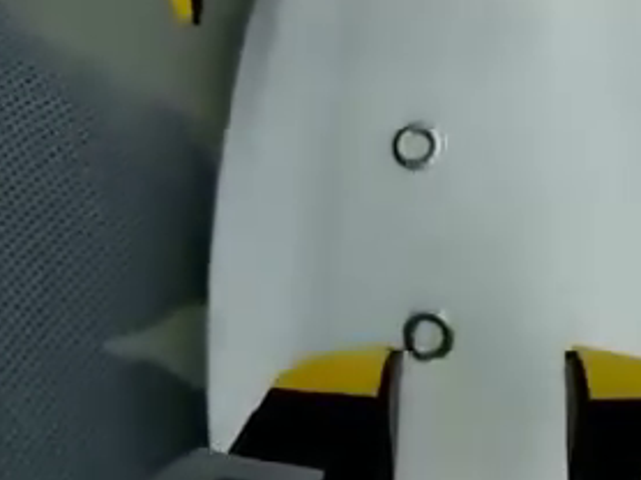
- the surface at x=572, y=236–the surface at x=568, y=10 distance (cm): 10.1
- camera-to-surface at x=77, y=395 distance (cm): 18.3
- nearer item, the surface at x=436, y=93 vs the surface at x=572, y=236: surface at x=572, y=236
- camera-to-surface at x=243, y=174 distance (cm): 21.5
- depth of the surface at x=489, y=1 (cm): 18.7
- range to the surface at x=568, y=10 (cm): 17.4
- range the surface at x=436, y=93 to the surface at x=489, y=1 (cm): 5.1
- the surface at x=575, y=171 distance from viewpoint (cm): 16.7
